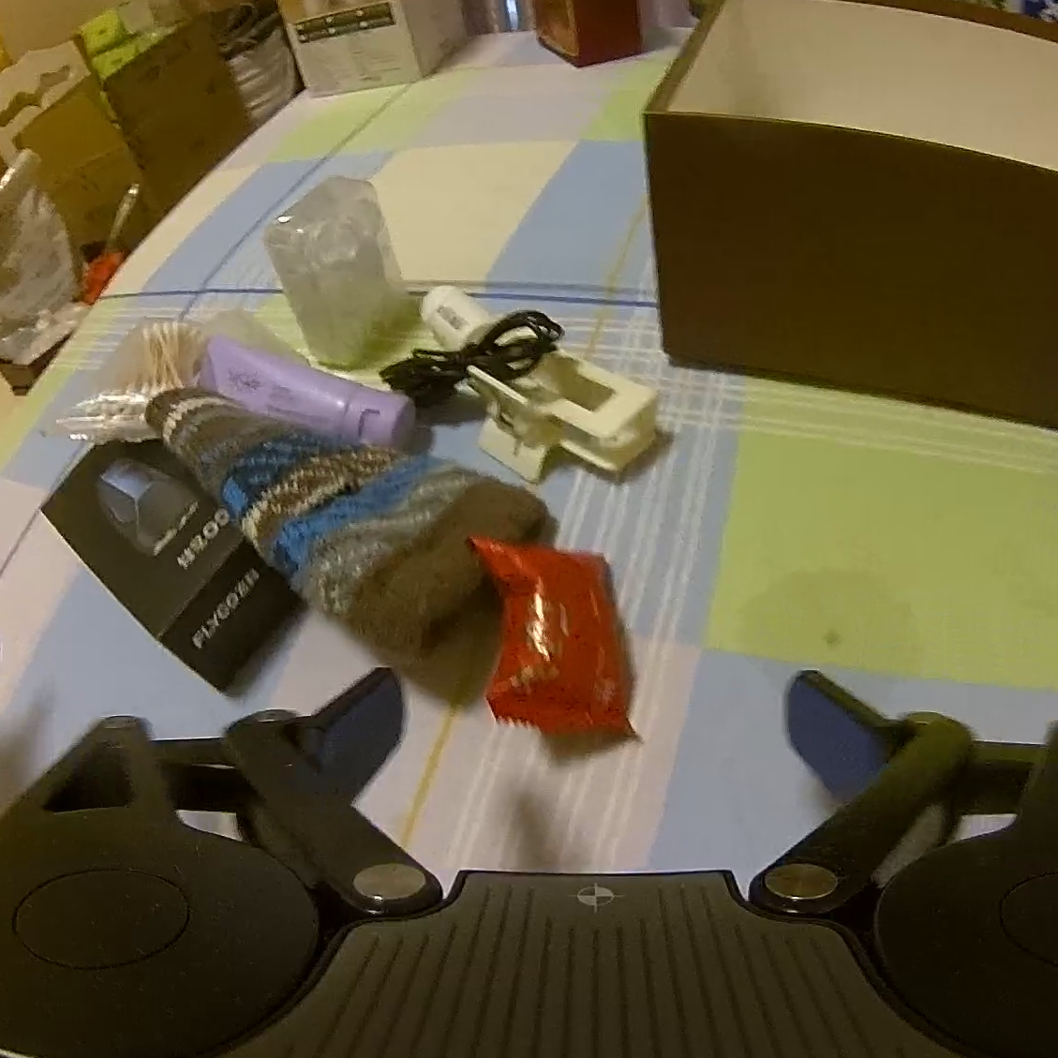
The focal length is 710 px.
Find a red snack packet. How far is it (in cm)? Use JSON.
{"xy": [561, 664], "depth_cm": 20.0}
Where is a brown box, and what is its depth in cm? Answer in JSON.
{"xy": [905, 195], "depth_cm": 20.4}
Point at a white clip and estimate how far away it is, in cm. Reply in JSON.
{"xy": [588, 410], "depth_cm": 27.7}
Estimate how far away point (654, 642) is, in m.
0.233
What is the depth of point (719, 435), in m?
0.283
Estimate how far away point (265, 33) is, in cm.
114.5
